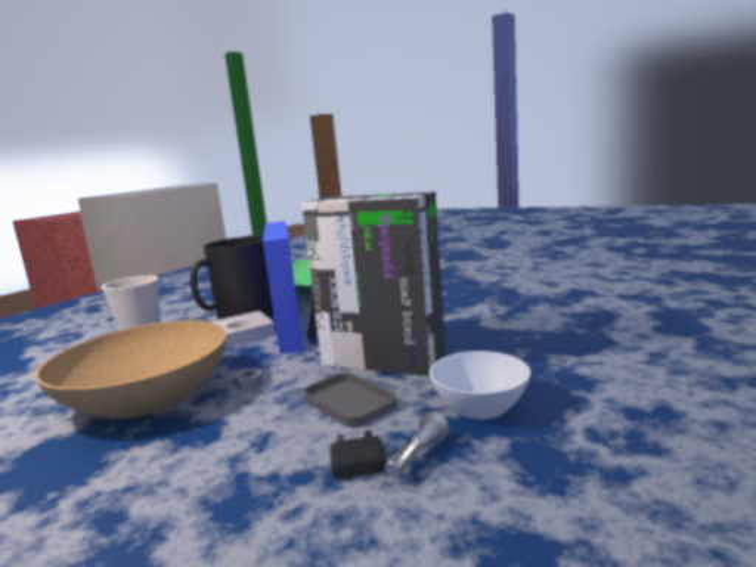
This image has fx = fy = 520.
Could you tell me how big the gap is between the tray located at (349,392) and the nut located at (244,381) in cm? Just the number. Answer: 6
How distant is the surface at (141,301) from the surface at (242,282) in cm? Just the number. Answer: 13
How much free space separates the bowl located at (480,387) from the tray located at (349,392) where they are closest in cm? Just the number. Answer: 4
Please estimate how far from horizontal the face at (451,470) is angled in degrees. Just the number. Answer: 0
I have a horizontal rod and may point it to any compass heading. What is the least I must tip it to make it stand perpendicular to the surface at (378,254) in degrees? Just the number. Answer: 0
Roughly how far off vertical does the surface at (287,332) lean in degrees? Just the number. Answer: 0
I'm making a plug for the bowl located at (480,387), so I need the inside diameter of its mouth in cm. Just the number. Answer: 8
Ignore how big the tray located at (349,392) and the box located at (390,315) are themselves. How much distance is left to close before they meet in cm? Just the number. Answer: 3
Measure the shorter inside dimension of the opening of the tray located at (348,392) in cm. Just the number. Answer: 5
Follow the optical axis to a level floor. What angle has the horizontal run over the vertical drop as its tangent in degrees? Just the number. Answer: 76
